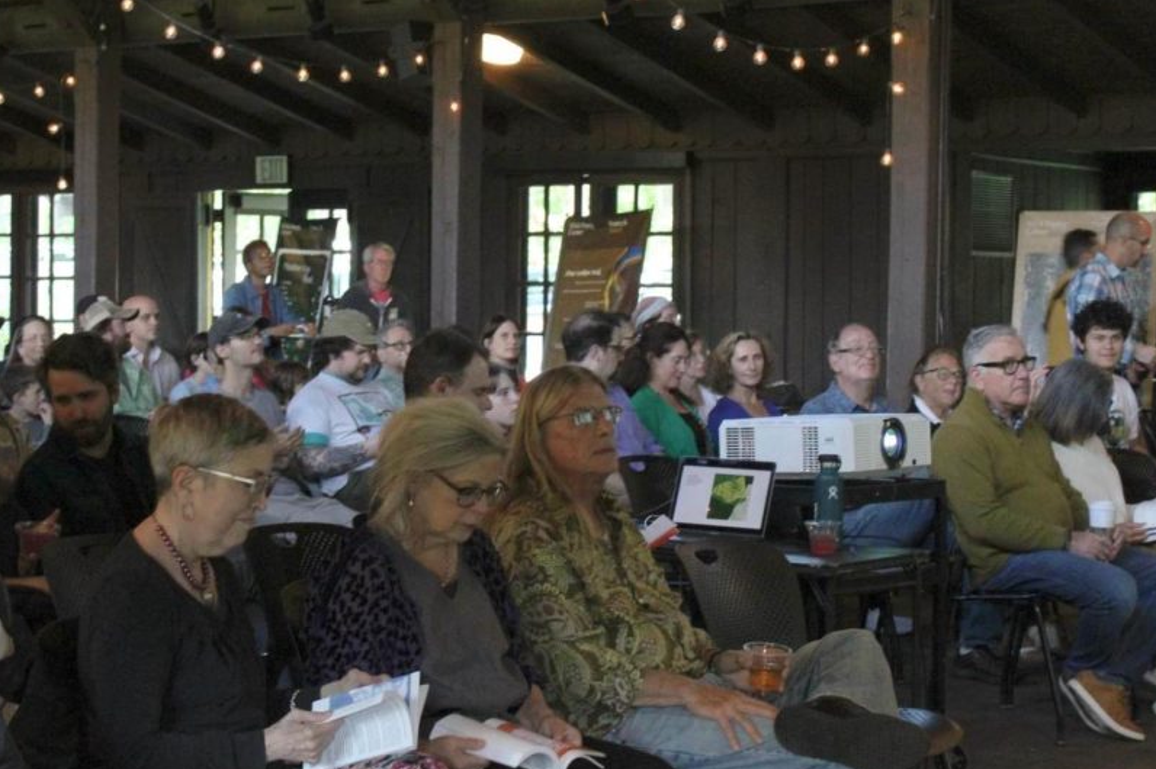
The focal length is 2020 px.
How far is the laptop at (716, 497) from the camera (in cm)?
548.0
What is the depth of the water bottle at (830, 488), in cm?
553.1
